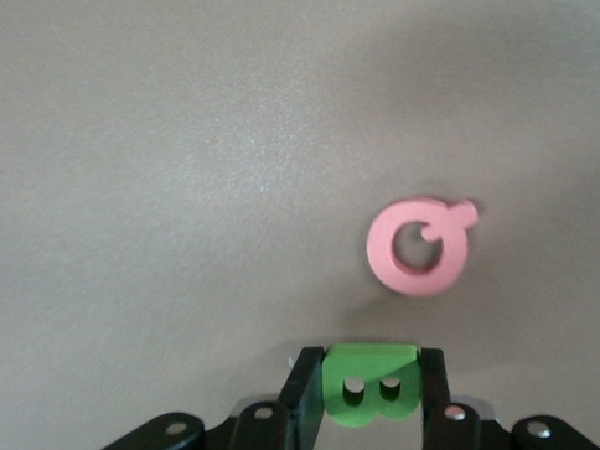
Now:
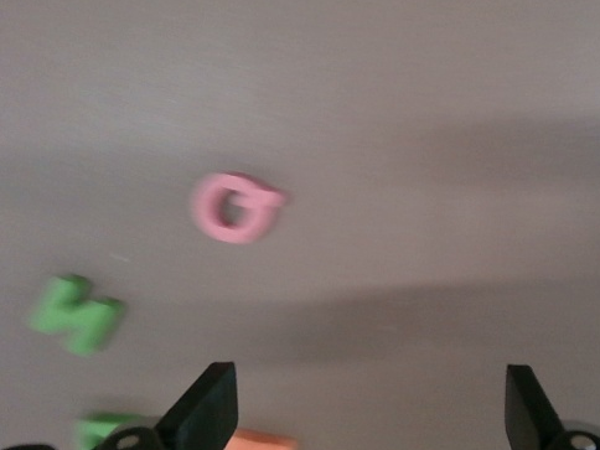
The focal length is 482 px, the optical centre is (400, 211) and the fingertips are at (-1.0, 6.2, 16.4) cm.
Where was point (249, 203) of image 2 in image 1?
[437, 232]
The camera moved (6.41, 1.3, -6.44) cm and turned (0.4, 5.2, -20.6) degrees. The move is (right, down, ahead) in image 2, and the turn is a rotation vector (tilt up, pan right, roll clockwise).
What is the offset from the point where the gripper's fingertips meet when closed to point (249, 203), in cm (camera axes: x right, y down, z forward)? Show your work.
Match in image 1: (437, 232)
Lens distortion: small
With the camera's turn undone = (437, 232) rotated by (-0.4, -5.2, 20.6) degrees = (384, 239)
Shift in x = 384 - 249 = 135 px
Pixels from centre = 384 - 400 = -16 px
Depth = (focal length · move right - pixels from centre · move ahead) / shift = (482 · 6.41 - (-16) · (-6.44)) / 135 = (3089.62 - 103.04) / 135 = 2986.58 / 135 = 22.1 cm
Right of the camera = (x - centre x) · depth / focal length = (249 - 400) · 22.1 / 482 = -6.9 cm
Down from the camera = (y - centre y) · depth / focal length = (203 - 211) · 22.1 / 482 = -0.4 cm
Offset = (right, down, depth) - fingertips = (-6.9, -0.4, 22.1) - (-1.0, 6.2, 16.4) = (-5.9, -6.6, 5.7) cm
Is that point where the fingertips would close? no
